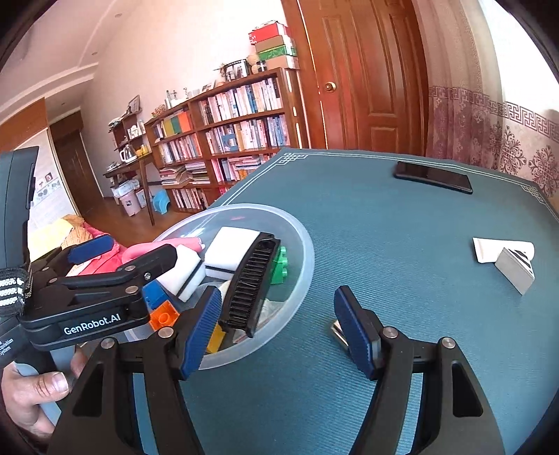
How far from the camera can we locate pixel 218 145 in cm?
154.2

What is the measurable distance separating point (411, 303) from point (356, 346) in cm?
12.6

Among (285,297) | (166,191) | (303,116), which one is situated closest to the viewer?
(285,297)

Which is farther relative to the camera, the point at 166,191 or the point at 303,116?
the point at 166,191

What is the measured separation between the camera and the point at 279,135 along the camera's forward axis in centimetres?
127.9

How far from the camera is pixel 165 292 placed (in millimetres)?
222

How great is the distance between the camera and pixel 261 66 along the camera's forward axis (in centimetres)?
100.5

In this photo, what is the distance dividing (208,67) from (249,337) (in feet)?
6.232

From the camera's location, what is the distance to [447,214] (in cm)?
23.9

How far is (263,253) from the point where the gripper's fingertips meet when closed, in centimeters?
6.2

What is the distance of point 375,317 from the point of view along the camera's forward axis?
0.083 metres

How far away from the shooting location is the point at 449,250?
0.625 ft

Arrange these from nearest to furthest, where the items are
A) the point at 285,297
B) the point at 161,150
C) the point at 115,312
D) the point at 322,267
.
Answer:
the point at 115,312
the point at 285,297
the point at 322,267
the point at 161,150

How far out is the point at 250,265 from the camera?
0.176 m

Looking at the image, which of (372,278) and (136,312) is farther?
(372,278)

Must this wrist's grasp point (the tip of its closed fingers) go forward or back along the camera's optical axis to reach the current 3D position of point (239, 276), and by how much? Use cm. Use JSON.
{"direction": "forward", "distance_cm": 3.6}

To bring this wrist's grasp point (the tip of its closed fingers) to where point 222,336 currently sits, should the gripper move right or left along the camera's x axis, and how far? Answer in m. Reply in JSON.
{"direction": "left", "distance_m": 0.048}

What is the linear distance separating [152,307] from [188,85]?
6.569 feet

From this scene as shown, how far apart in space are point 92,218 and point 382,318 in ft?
16.211

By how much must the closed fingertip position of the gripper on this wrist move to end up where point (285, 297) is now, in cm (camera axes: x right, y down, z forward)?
(0.8, 2.3, 6.5)

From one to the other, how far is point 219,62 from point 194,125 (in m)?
0.562

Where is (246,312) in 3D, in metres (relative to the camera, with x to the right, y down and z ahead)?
(-0.020, 0.053, 0.139)

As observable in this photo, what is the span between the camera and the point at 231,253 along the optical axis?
21.3 cm

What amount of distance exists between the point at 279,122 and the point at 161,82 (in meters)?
1.489

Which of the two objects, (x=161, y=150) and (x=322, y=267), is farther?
(x=161, y=150)

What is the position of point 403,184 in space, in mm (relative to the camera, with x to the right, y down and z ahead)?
(225, -87, 325)

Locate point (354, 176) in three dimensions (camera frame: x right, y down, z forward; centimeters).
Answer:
(15.0, -10.9, 38.3)
